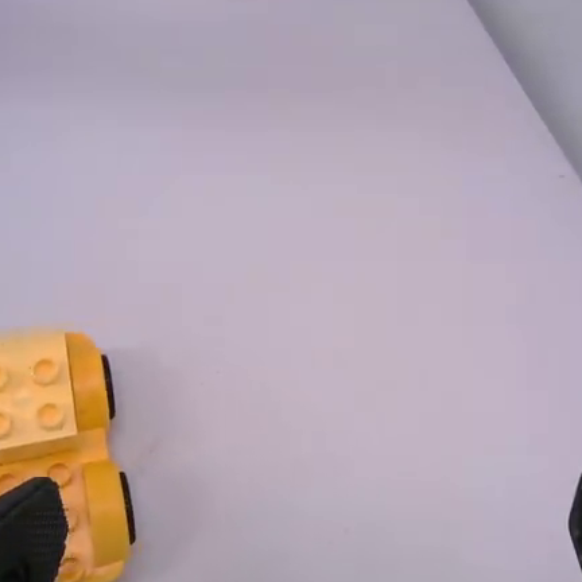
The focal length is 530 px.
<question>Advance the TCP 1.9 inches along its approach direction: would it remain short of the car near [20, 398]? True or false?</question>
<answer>true</answer>
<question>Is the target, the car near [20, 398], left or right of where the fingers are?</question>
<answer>left</answer>
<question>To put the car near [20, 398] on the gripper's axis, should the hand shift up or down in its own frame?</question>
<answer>down</answer>
